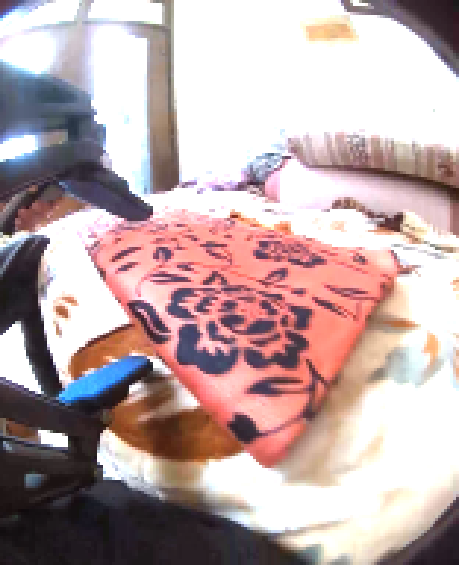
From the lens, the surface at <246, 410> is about 0.062 m away.
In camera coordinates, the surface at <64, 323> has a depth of 0.177 m.
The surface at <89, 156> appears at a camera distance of 0.059 m.
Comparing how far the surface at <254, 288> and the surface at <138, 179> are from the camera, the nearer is the surface at <254, 288>.
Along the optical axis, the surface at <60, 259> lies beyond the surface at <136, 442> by 0.230 m.
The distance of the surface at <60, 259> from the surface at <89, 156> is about 0.332 m.
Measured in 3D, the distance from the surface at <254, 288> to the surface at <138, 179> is 1.411 m.
